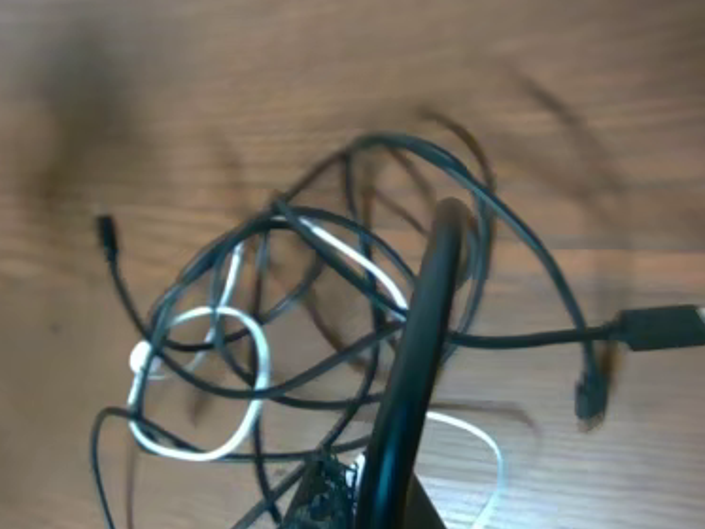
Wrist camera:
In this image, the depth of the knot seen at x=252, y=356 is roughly 35.6 cm.
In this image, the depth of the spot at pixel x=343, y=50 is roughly 35.5 cm.
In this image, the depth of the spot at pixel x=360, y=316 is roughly 33.2 cm.
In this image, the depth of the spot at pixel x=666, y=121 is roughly 28.3 cm.
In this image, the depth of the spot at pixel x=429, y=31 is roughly 33.5 cm.
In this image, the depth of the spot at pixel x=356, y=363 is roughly 33.0 cm.
